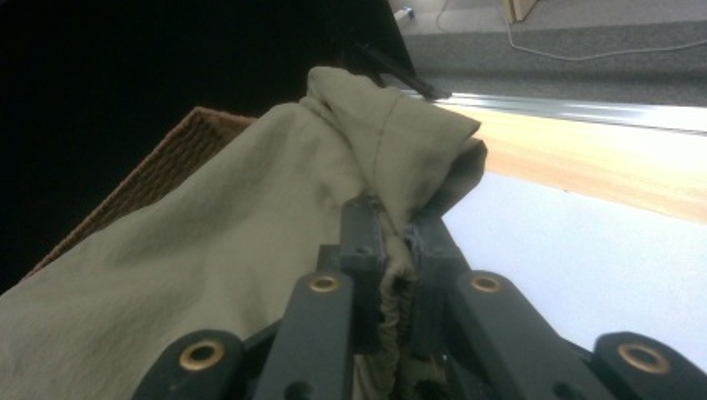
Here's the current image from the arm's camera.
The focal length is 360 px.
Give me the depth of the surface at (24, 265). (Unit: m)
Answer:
0.978 m.
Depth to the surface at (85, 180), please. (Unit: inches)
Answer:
40.4 in.
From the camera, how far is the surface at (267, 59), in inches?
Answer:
52.4 in.
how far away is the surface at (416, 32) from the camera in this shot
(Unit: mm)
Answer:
1978 mm.
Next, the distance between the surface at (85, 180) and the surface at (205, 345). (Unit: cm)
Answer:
121.9 cm.
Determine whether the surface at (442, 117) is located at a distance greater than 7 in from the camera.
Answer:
No.
